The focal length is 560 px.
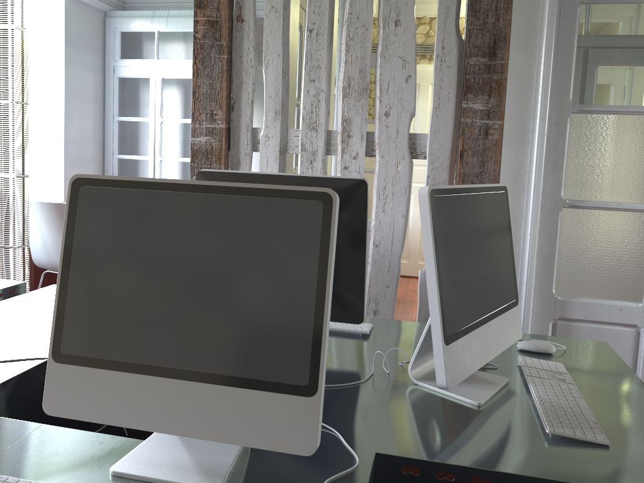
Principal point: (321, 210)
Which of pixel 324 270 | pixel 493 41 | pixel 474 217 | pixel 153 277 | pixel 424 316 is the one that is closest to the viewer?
pixel 324 270

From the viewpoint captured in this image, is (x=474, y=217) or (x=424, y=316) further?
(x=424, y=316)

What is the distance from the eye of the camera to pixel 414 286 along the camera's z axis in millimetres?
5659

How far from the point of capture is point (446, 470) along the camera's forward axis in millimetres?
996

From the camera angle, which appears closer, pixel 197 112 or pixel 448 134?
pixel 448 134

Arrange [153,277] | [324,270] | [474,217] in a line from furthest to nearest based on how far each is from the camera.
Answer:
[474,217] → [153,277] → [324,270]

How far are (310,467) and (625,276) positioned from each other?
6.54ft

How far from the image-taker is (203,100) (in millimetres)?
2700

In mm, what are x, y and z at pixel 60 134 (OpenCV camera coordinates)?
(-2693, -778, 5739)

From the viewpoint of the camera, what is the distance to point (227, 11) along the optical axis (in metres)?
2.64

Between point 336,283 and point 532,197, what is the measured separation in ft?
4.11

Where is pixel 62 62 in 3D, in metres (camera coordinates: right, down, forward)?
(-2.64, -1.50, 5.66)

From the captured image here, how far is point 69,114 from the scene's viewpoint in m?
5.79

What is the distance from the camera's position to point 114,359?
0.94 meters

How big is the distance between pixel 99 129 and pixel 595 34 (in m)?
5.40

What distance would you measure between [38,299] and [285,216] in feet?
4.61

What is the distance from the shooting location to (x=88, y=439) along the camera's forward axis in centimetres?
102

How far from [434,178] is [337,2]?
208cm

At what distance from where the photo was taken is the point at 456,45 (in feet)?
8.12

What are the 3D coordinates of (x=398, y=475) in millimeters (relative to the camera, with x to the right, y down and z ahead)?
(139, 483, 1015)

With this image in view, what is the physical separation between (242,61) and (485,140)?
1.20m

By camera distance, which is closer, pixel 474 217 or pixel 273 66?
pixel 474 217

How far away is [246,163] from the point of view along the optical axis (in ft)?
8.94
